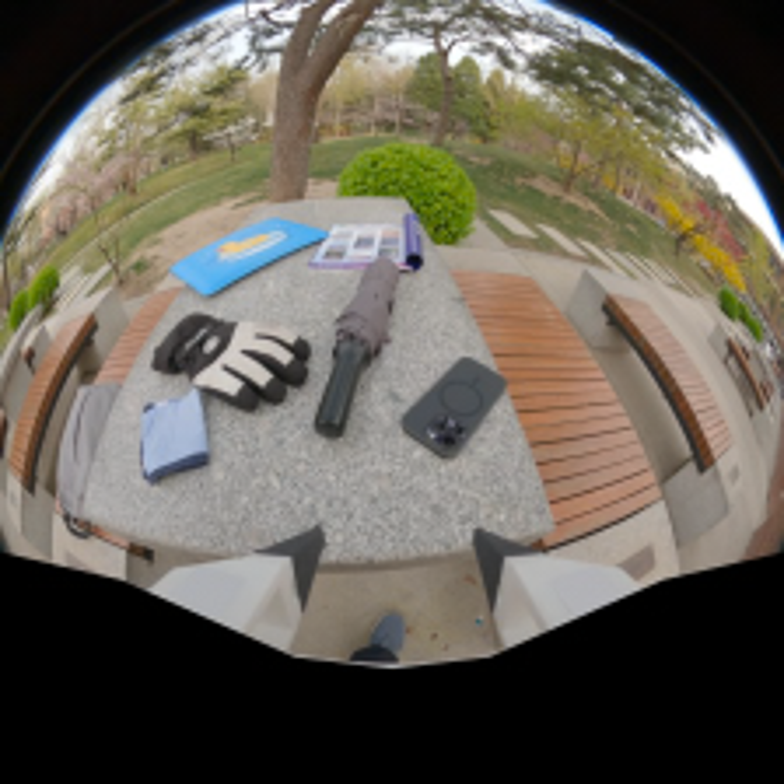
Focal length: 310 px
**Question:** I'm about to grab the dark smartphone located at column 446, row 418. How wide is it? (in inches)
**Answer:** Around 2.6 inches

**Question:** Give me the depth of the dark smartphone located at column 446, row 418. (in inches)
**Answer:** Around 13.1 inches

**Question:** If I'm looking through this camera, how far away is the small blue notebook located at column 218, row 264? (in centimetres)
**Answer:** Around 53.7 centimetres

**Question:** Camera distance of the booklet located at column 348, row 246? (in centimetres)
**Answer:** Around 62.2 centimetres

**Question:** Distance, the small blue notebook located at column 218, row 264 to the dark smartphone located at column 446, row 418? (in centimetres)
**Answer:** Around 56.8 centimetres

